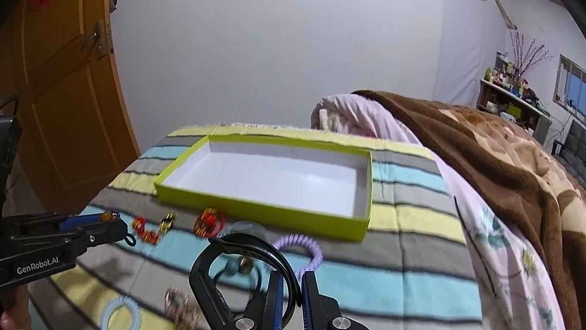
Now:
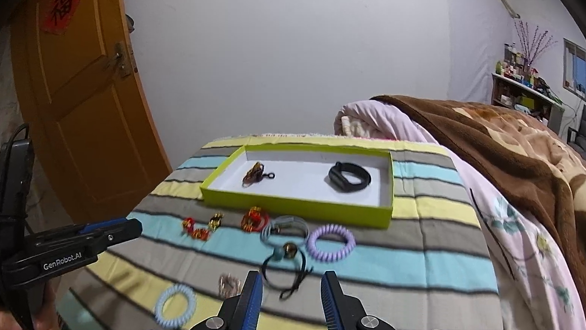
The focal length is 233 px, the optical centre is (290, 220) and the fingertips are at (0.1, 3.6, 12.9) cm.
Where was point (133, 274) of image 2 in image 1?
[82, 279]
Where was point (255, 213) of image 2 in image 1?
[209, 216]
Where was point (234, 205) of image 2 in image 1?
[190, 204]
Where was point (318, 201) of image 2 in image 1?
[283, 206]
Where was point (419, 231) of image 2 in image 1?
[398, 246]
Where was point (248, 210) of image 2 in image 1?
[202, 212]
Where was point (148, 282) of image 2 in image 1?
[95, 290]
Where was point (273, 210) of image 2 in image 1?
[231, 213]
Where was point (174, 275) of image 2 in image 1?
[121, 284]
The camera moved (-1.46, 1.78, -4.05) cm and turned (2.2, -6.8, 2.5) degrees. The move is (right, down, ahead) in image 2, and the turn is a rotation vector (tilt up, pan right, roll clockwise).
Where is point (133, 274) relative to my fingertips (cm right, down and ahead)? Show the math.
Match in image 1: (82, 279)
Lens distortion: too large to triangulate
Depth by eye ≈ 26.0 cm
Right of the camera ≈ -21.4 cm
Down from the camera ≈ 7.5 cm
Offset = (right, down, depth) - fingertips = (-21.4, 7.5, 26.0) - (0.1, 3.6, 12.9) = (-21.5, 3.9, 13.1) cm
Would the fingertips close on that exact spot? no
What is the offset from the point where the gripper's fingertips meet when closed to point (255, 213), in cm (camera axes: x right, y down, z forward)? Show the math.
Match in image 1: (209, 216)
Lens distortion: too large to triangulate
Depth by eye ≈ 29.7 cm
Right of the camera = (x - centre x) · depth / focal length = (255 - 290) · 29.7 / 233 = -4.5 cm
Down from the camera = (y - centre y) · depth / focal length = (213 - 220) · 29.7 / 233 = -0.9 cm
Offset = (right, down, depth) - fingertips = (-4.5, -0.9, 29.7) - (0.1, 3.6, 12.9) = (-4.6, -4.5, 16.8) cm
Would the fingertips close on that exact spot? no
